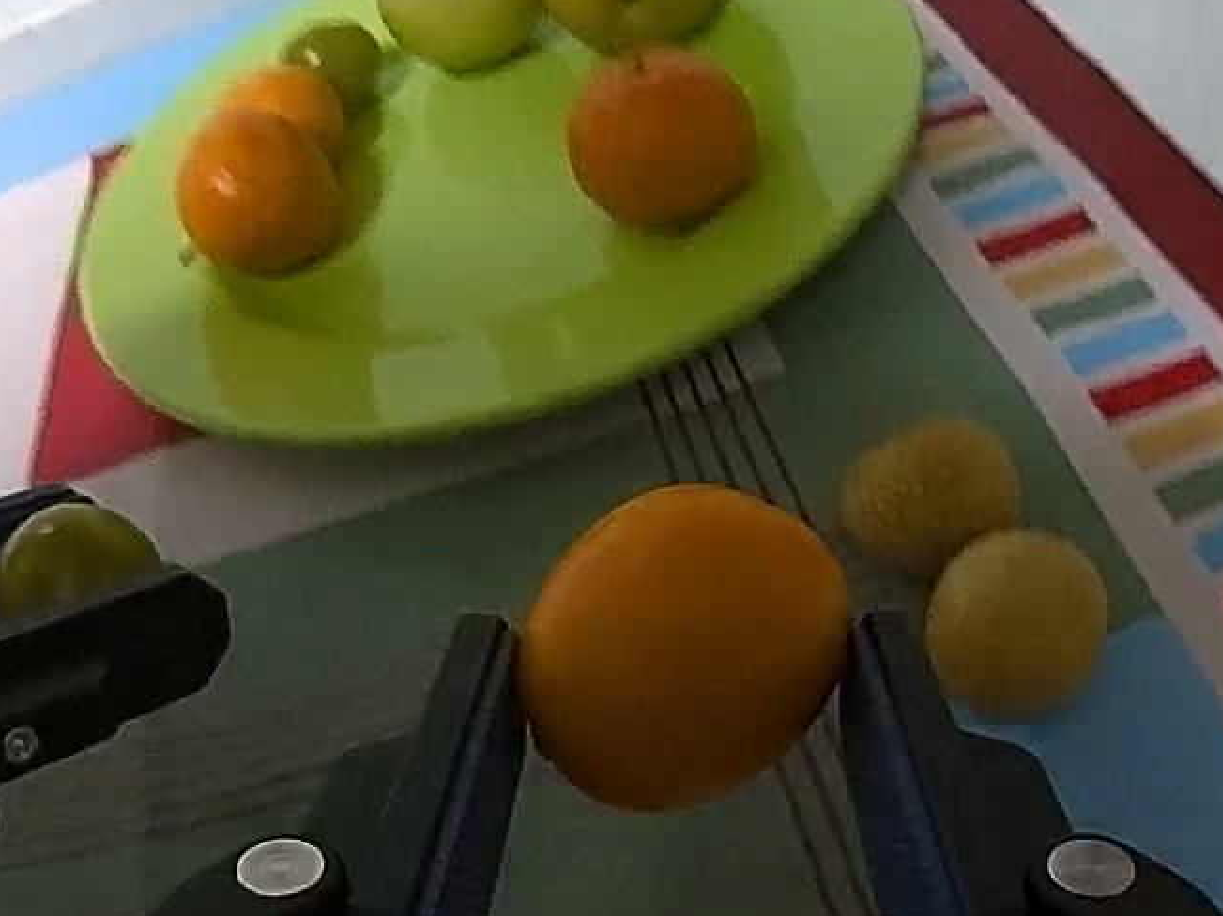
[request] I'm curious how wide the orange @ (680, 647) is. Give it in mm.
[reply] 34 mm
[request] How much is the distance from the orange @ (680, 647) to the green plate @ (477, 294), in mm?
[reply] 164 mm
